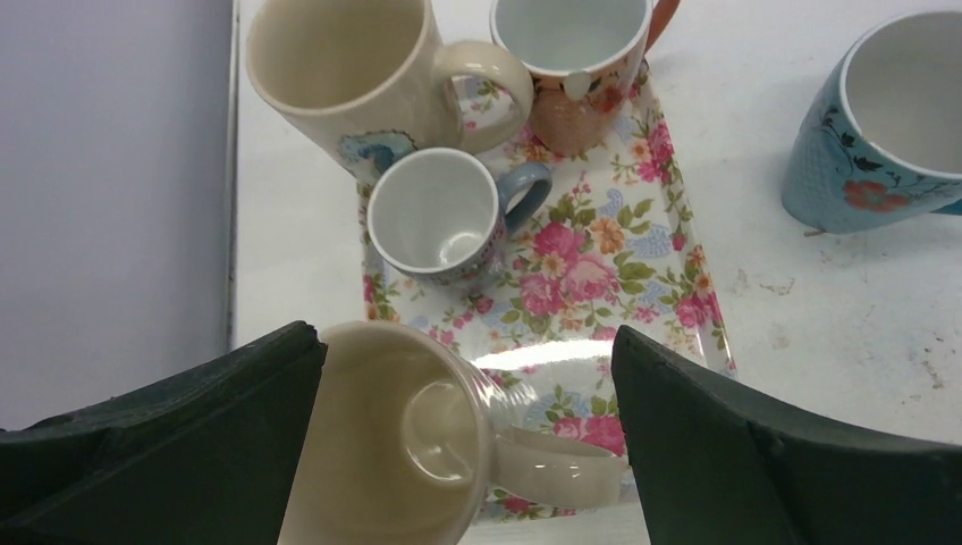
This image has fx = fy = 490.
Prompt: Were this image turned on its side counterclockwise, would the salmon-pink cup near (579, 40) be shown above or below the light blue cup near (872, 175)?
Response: below

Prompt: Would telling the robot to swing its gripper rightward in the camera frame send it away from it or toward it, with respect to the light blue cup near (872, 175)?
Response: toward it

